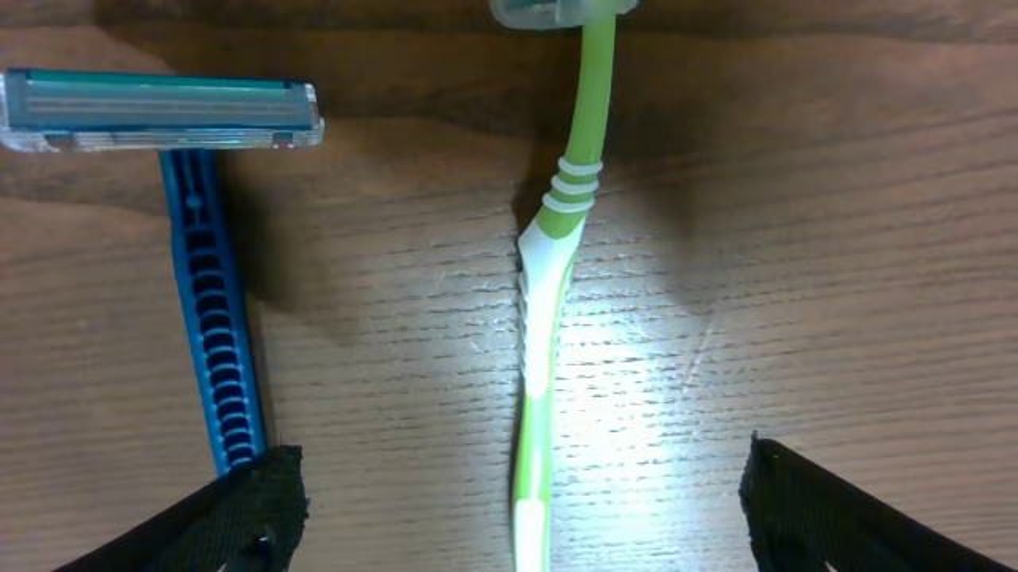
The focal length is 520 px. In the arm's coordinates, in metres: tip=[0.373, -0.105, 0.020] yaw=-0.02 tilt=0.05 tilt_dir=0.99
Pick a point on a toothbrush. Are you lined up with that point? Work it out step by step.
Toothbrush: at (541, 343)
Spot straight below the gripper: (505, 378)
Offset right in the image: about 0.008 m
Offset up in the image: about 0.014 m
Image right, in the arm's axes = (cos(yaw), sin(yaw)) = (cos(-0.02), sin(-0.02)) = (1.000, -0.020)
Image up, in the arm's axes = (-sin(yaw), cos(yaw)) = (0.020, 1.000)
Move = offset right * image right + offset up * image up = 0.008 * (1.000, -0.020) + 0.014 * (0.020, 1.000) = (0.008, 0.014) m
New position = tip + move = (0.373, -0.105) + (0.008, 0.014) = (0.381, -0.091) m
Length of the move = sqrt(0.008^2 + 0.014^2) = 0.016 m
Lined up (within 0.02 m)? 0.016 < 0.02, so yes
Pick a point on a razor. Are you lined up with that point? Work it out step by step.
Razor: at (202, 286)
Spot straight below the gripper: (505, 378)
Offset right in the image: about -0.061 m
Offset up in the image: about 0.028 m
Image right, in the arm's axes = (cos(yaw), sin(yaw)) = (cos(-0.02), sin(-0.02)) = (1.000, -0.020)
Image up, in the arm's axes = (-sin(yaw), cos(yaw)) = (0.020, 1.000)
Move = offset right * image right + offset up * image up = -0.061 * (1.000, -0.020) + 0.028 * (0.020, 1.000) = (-0.060, 0.029) m
New position = tip + move = (0.373, -0.105) + (-0.060, 0.029) = (0.313, -0.076) m
Length of the move = sqrt((-0.060)^2 + 0.029^2) = 0.067 m
Lined up (within 0.02 m)? 0.067 >= 0.02, so no
